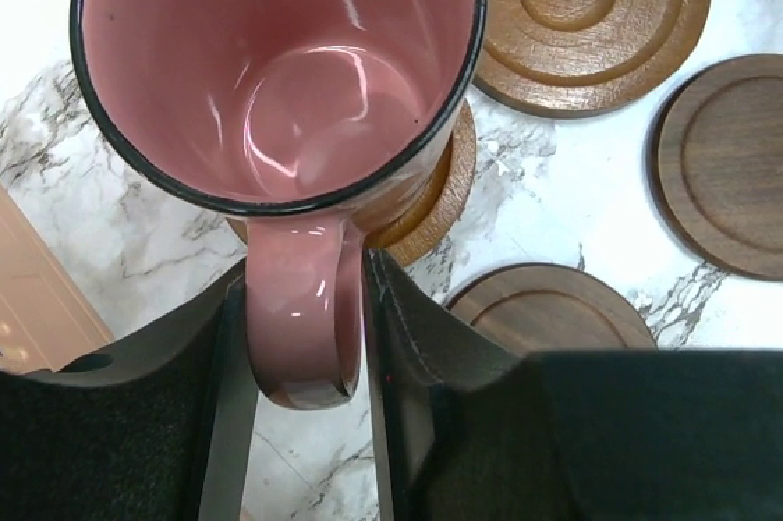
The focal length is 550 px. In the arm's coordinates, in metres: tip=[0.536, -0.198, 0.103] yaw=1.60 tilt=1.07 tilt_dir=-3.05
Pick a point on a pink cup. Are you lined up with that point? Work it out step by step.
Pink cup: pixel (279, 6)
Going straight down, the gripper lands at: (315, 261)
Offset right in the image ≈ -0.009 m
Offset up in the image ≈ 0.071 m
Image right, in the arm's axes = (cos(yaw), sin(yaw)) = (cos(1.60), sin(1.60)) = (-0.029, 1.000)
Image up, in the arm's axes = (-sin(yaw), cos(yaw)) = (-1.000, -0.029)
Move = offset right × image right + offset up × image up = -0.009 × (-0.029, 1.000) + 0.071 × (-1.000, -0.029) = (-0.071, -0.011) m
Target = tip + move = (0.536, -0.198) + (-0.071, -0.011) = (0.465, -0.209) m
Distance to move = √((-0.071)² + (-0.011)²) = 0.072 m
Lined up (within 0.02 m)? 0.072 ≥ 0.02, so no
